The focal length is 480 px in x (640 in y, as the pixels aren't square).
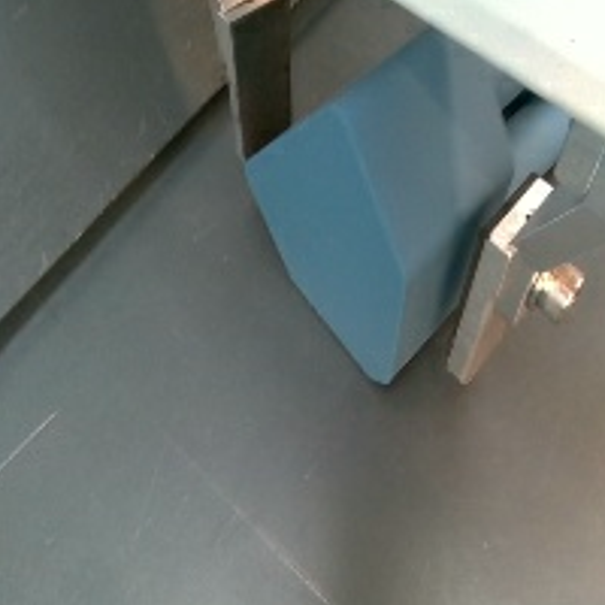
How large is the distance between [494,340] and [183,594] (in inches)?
3.86

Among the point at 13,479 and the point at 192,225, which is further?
the point at 192,225

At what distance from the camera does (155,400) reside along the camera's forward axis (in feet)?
0.486

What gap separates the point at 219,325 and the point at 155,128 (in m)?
0.064

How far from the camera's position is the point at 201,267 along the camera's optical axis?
0.550ft

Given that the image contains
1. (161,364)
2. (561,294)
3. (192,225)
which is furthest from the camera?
(192,225)

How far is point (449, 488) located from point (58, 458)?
0.115 meters

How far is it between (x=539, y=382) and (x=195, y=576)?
10.8 cm

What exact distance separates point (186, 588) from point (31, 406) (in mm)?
68

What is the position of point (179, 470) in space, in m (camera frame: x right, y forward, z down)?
(-0.036, 0.138, 0.037)

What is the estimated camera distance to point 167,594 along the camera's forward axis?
125 mm

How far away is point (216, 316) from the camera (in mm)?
159

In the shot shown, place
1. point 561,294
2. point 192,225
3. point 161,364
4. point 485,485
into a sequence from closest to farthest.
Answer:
point 561,294, point 485,485, point 161,364, point 192,225

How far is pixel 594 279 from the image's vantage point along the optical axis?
0.500 ft

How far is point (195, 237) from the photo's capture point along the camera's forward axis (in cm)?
17.3

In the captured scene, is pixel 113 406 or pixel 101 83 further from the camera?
pixel 101 83

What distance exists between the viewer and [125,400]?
14.9 centimetres

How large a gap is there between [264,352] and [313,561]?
0.050m

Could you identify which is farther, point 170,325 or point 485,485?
point 170,325

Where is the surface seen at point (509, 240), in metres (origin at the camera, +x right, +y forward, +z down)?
(0.046, 0.104, -0.010)

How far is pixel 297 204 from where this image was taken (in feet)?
0.430

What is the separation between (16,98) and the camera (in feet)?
0.513

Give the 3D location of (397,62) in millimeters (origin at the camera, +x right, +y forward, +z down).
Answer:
(21, 102, -39)
